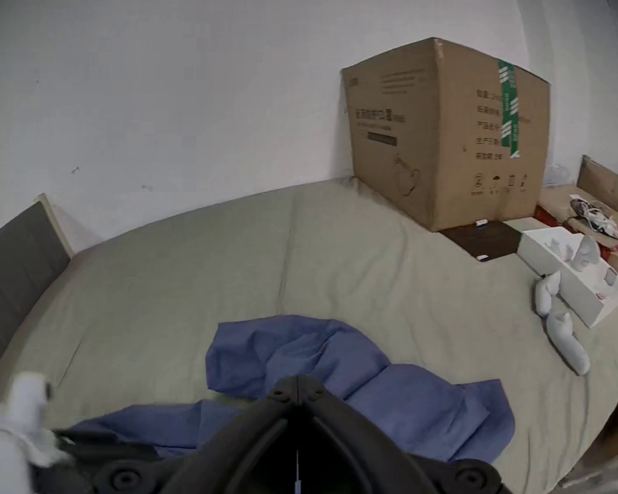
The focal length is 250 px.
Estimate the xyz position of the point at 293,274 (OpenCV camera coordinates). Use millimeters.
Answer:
(-32, 58, 516)

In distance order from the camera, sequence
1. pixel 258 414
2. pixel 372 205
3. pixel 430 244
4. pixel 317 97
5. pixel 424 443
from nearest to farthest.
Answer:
pixel 258 414 → pixel 424 443 → pixel 430 244 → pixel 372 205 → pixel 317 97

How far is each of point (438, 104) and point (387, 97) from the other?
0.805 feet

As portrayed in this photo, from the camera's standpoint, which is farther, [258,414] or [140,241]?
[140,241]

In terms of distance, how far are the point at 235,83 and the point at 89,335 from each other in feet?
3.232

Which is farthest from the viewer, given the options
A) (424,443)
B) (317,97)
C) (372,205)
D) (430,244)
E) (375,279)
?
(317,97)

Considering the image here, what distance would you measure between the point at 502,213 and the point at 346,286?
601 mm

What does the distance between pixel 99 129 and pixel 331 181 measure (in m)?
1.060

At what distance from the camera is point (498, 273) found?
0.445m

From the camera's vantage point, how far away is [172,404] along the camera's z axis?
0.902ft

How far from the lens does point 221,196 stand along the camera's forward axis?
1.036 m

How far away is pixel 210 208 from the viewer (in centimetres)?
98.6

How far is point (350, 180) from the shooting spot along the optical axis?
105.7 centimetres

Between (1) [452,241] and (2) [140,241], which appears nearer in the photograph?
(1) [452,241]

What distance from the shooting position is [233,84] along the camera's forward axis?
32.96 inches

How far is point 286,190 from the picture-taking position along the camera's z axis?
103.2cm

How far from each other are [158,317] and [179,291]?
86 millimetres

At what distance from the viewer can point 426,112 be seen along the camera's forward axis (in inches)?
20.35

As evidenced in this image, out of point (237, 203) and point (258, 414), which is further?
point (237, 203)

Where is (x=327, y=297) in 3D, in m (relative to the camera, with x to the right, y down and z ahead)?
(0.033, 0.091, 0.444)

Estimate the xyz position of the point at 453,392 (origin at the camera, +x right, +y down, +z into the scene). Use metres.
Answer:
(0.180, 0.170, 0.235)

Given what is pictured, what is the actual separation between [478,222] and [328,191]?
54.9cm

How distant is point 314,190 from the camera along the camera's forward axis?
0.985 m
